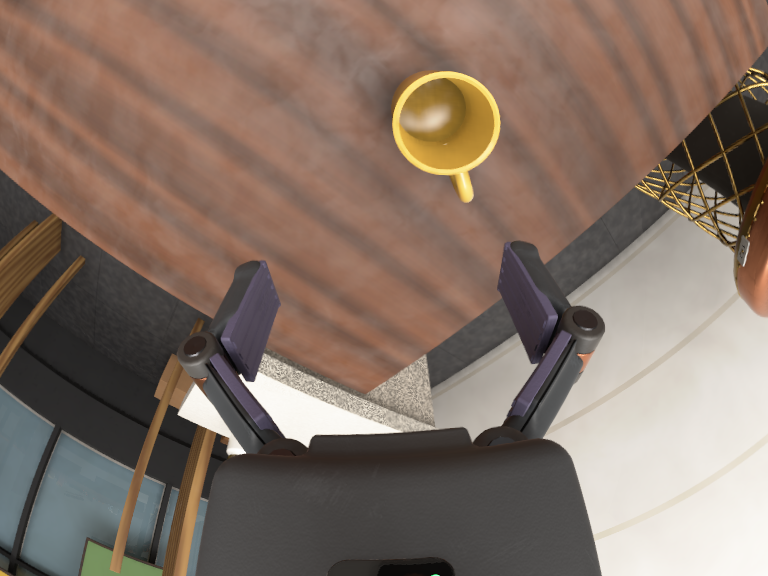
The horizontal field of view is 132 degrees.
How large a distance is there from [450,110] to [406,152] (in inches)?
3.29

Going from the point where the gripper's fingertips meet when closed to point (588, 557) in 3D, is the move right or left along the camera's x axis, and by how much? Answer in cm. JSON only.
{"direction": "right", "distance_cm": 3.2}

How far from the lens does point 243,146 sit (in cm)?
26.2

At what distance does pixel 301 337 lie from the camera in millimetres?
420

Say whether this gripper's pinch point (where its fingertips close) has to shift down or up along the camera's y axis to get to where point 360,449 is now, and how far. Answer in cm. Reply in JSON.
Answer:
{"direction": "down", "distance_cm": 3.7}

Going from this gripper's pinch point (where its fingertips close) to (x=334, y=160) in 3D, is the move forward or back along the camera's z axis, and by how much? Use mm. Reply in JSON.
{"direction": "forward", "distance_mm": 140}

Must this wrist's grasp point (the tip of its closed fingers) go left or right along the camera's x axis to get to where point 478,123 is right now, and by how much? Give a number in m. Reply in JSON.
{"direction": "right", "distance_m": 0.069}

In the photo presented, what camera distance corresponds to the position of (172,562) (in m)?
0.65

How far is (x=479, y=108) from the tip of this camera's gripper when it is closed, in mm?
157

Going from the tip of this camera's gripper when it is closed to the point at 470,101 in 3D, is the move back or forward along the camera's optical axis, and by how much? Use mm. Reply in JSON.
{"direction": "forward", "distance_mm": 87}

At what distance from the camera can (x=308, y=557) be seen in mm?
39

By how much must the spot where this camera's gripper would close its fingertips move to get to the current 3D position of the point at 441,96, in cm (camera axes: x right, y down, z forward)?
(4.6, -14.9, 10.0)

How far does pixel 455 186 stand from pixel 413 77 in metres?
0.10

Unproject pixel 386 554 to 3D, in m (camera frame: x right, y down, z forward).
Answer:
(0.000, 0.040, 0.039)

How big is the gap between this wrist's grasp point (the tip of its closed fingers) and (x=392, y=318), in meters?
0.27

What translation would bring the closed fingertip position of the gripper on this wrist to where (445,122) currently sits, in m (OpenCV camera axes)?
(0.050, -0.132, 0.114)

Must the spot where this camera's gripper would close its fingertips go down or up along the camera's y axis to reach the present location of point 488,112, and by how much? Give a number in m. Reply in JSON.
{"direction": "up", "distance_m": 0.110}

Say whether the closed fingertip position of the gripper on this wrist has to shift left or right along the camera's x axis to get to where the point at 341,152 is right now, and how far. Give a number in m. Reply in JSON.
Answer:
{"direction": "left", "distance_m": 0.038}

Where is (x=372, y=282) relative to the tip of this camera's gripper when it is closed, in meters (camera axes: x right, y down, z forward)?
(-0.014, 0.000, 0.228)
